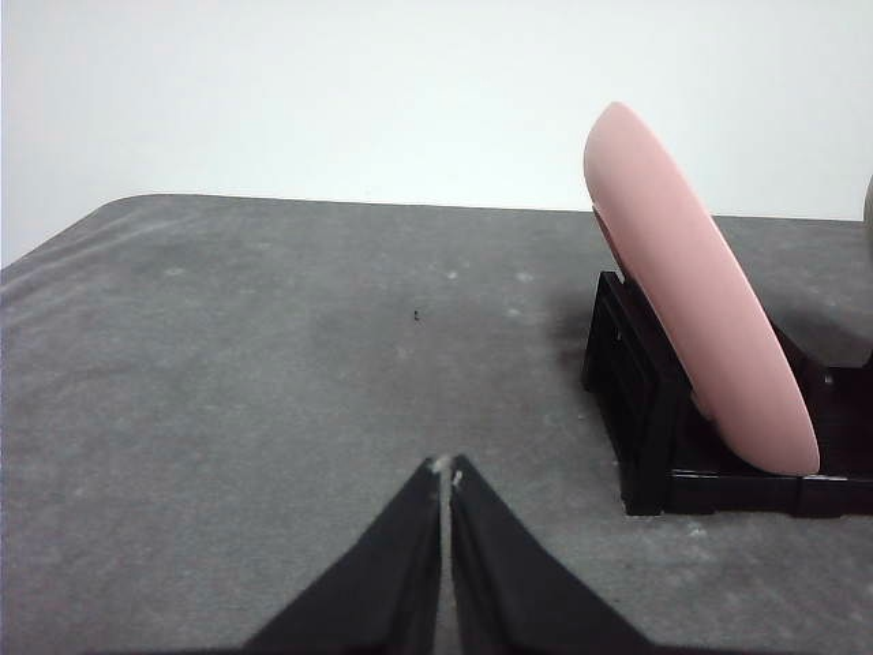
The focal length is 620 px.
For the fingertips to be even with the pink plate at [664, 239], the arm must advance 12.2 cm.
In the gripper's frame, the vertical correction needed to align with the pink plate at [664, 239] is 2.1 cm up.
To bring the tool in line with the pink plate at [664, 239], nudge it right.
